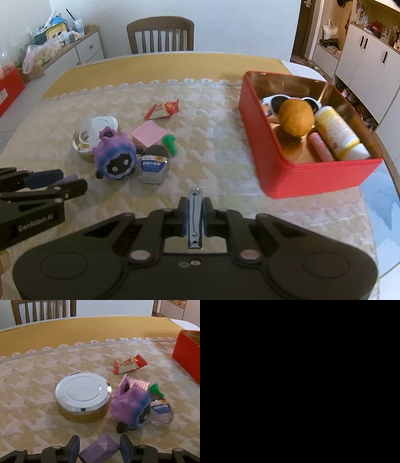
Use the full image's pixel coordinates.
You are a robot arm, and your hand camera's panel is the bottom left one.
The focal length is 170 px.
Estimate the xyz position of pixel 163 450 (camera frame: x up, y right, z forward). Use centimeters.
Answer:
(-8.1, 7.8, 17.7)

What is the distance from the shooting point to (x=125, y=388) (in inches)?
7.33

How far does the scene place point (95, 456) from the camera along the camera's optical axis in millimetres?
122

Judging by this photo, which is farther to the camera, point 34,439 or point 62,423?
point 62,423

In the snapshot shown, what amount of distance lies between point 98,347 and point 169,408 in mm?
200

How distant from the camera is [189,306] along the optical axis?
2092 mm

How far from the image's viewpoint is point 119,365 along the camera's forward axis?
0.294m

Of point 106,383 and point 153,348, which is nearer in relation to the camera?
point 106,383

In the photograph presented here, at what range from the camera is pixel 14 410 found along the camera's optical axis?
21.4 centimetres

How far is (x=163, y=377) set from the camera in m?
0.284

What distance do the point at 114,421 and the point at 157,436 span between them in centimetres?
5.9

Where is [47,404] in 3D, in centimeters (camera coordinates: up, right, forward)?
(-3.2, -7.5, 22.5)

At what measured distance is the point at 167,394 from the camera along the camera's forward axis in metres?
0.251

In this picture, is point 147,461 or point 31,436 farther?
point 31,436

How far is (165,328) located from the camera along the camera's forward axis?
1.530ft

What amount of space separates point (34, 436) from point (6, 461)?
0.392 ft

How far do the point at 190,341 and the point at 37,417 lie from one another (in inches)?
11.65

